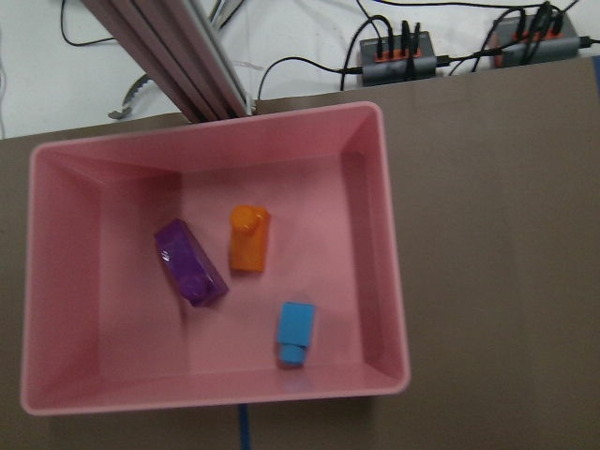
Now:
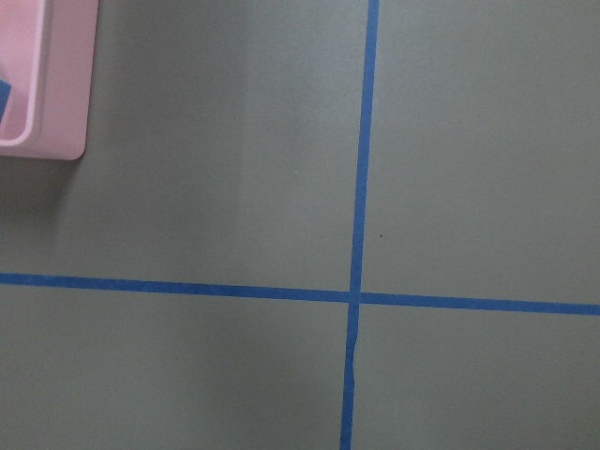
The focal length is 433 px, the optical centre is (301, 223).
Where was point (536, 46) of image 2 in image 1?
out of view
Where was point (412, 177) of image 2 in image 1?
out of view
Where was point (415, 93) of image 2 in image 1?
out of view
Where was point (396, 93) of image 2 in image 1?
out of view
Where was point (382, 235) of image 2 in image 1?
out of view
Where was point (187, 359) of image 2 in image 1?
out of view
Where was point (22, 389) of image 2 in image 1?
out of view
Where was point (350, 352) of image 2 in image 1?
out of view
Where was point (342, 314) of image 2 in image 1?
out of view
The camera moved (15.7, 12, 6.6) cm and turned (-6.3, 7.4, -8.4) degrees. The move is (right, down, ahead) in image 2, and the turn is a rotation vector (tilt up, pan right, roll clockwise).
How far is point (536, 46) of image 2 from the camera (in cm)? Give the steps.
Match in image 1: out of view, so can't triangulate
Depth by eye ≈ 41.0 cm
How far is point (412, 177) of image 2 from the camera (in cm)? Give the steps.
Match in image 1: out of view, so can't triangulate
Depth by eye ≈ 39.8 cm
